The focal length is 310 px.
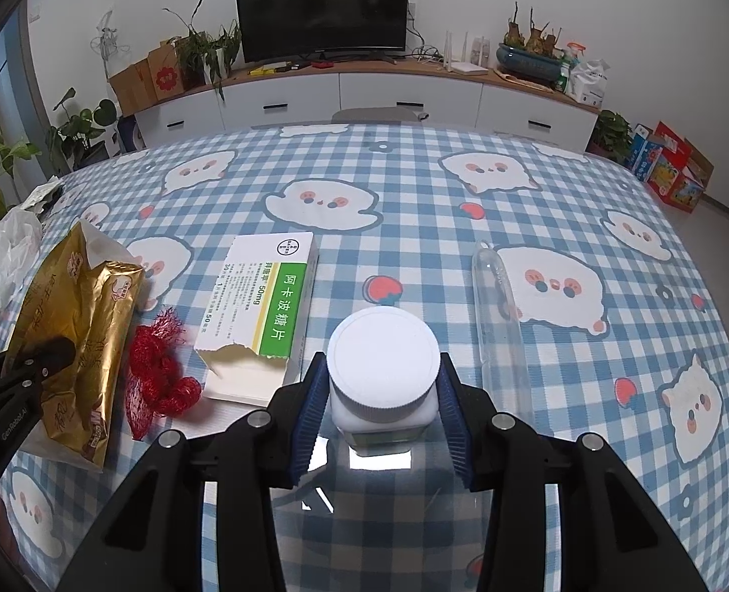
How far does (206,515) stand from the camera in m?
0.120

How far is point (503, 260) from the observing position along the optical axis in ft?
0.707

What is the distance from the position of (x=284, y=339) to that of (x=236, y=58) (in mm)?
1555

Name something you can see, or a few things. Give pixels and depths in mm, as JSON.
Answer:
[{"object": "white-capped jar", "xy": [383, 361], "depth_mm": 96}]

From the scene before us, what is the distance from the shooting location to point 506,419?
0.071m

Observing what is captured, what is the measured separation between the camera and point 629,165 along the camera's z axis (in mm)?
1145

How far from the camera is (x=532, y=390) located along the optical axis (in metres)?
0.158

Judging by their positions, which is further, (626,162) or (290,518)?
(626,162)

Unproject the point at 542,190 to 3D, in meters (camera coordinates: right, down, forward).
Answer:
(0.186, -0.111, 0.272)

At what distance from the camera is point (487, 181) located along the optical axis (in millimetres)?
277

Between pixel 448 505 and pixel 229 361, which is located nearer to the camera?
pixel 448 505

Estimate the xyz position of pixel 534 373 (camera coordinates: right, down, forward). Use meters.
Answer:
(0.102, 0.048, 0.163)

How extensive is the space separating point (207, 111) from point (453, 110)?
3.613 feet

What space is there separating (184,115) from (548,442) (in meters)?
1.668

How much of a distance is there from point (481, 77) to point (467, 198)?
3.544ft

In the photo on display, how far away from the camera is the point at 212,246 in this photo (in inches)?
9.23

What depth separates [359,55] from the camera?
3.455ft
